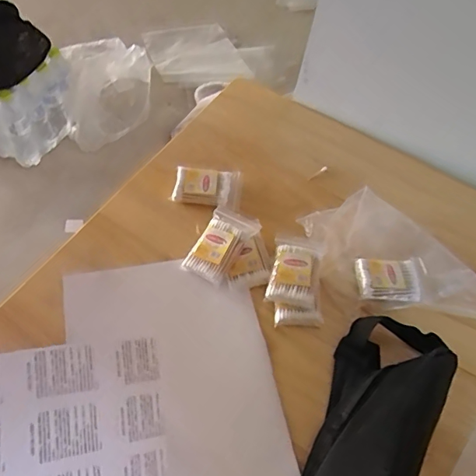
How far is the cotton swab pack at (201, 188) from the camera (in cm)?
65.0
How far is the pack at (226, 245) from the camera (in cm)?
59.7
